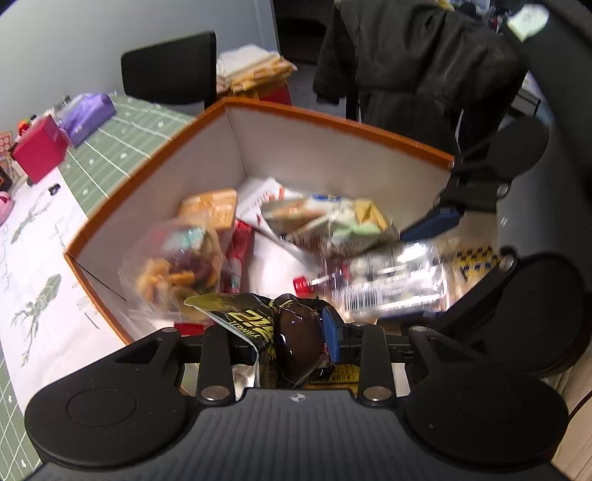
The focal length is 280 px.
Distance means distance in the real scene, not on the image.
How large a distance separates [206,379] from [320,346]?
0.213 feet

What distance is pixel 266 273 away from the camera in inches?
10.25

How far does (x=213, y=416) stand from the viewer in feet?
0.166

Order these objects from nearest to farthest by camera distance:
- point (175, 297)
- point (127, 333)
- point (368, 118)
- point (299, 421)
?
point (299, 421) < point (127, 333) < point (175, 297) < point (368, 118)

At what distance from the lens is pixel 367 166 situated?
219 mm

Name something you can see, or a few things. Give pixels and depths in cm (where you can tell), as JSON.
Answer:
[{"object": "black-and-yellow wrapper", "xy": [292, 333], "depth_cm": 11.8}, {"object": "purple pack", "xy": [85, 114], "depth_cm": 47.3}, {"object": "red box", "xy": [37, 151]}, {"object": "dark jacket", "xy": [418, 66], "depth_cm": 43.6}, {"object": "black chair", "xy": [170, 70], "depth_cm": 52.8}]

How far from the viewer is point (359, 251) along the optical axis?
0.202 m

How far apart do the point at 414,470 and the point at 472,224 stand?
0.648ft

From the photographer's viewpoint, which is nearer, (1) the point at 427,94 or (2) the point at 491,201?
(2) the point at 491,201

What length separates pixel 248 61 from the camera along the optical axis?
0.806 m

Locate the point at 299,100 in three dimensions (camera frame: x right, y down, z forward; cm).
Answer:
(2.2, -102.4, 174.2)

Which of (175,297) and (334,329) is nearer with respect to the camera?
(334,329)

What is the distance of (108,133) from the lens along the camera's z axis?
0.489 metres

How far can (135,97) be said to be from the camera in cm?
62.7

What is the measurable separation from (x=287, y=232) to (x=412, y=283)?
0.327 ft

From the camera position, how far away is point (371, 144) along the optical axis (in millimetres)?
198

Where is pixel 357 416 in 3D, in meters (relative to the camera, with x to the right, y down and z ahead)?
(0.013, 0.037, 0.052)

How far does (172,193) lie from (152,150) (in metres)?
0.240
